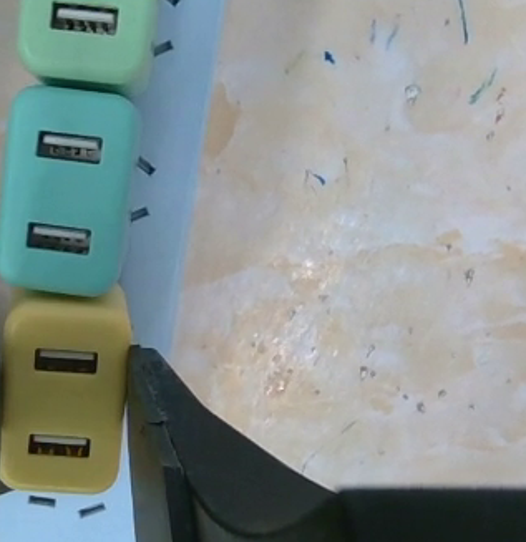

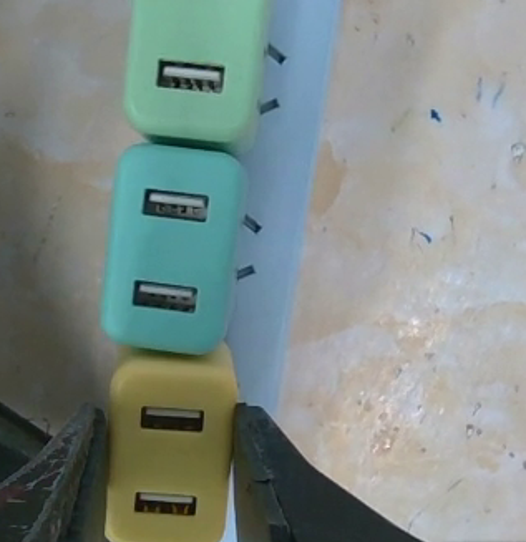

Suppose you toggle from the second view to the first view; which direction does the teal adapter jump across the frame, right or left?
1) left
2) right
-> 1
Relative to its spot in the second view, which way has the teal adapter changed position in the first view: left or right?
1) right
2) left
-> 2
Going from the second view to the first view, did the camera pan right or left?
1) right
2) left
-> 1
